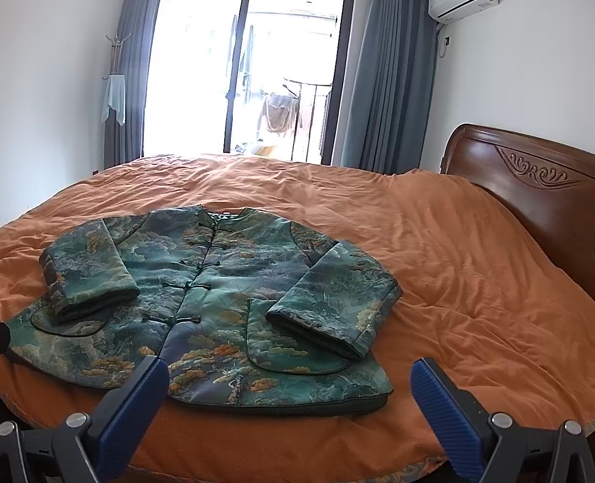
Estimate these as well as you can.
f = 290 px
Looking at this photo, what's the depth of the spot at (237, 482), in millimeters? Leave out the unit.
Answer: 224
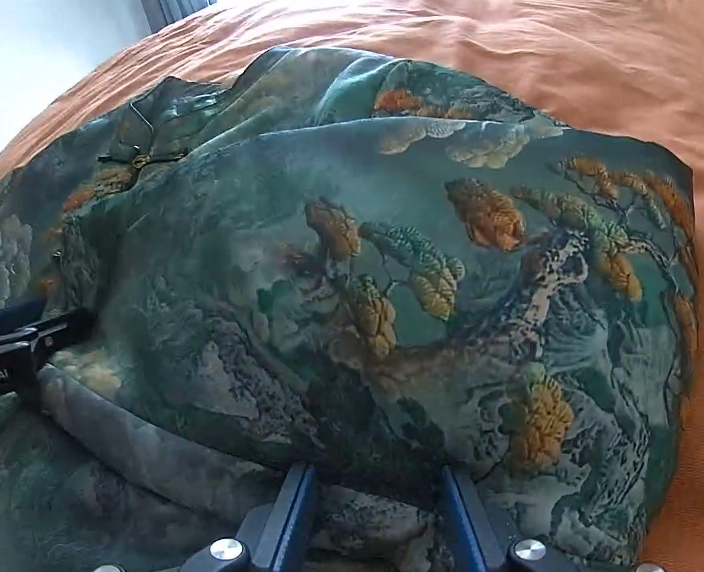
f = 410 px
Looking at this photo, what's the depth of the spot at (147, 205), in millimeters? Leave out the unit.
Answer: 187
